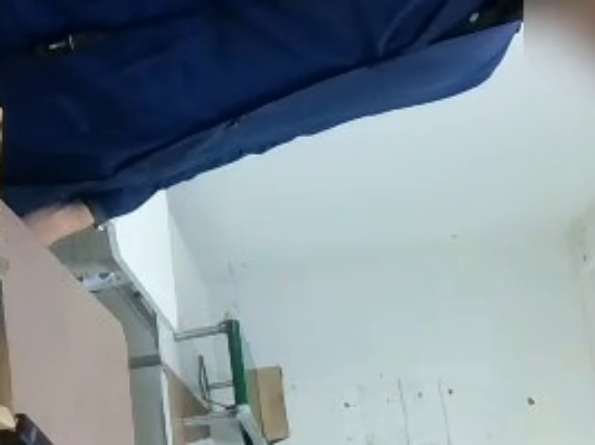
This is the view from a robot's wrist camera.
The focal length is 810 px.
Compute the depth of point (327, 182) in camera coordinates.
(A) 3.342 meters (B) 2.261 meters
A
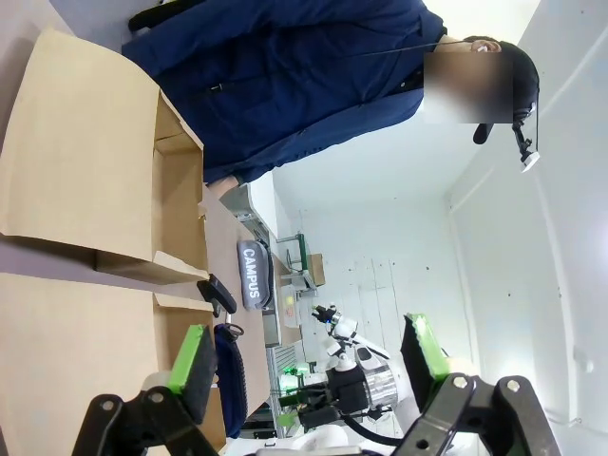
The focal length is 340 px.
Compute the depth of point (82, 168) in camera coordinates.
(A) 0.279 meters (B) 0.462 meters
A
